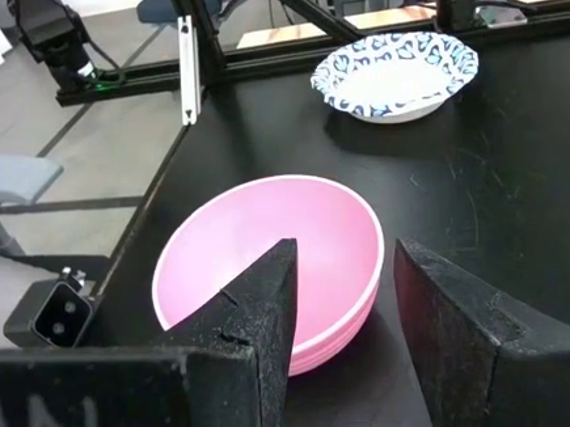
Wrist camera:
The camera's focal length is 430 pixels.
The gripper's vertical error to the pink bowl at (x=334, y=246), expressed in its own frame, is 0.097 m down.
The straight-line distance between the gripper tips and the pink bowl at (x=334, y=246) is 0.212 m.
